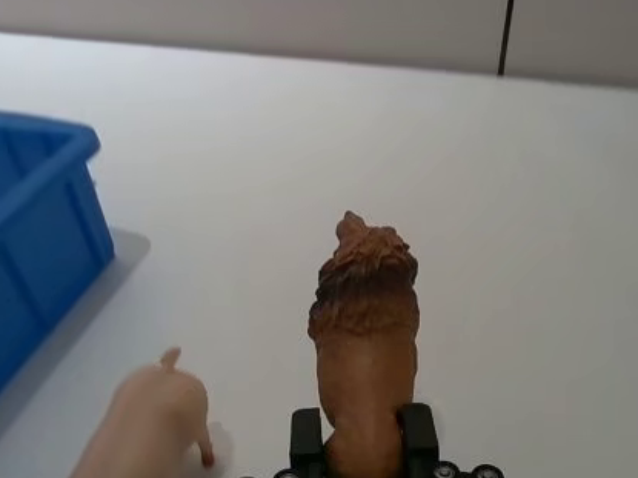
Operator: Say whether point (231, 314) is located less than 0.37 m from the camera that shot this. Return JSON.
Robot: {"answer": true}
Operator: Where in the image do you see a brown lion doll, and how far from the camera (in metres)? Return JSON.
Robot: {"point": [366, 314], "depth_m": 0.168}
Operator: Can you tell how far point (57, 248) is from the camera in metres? Return JSON.
Robot: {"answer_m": 0.280}
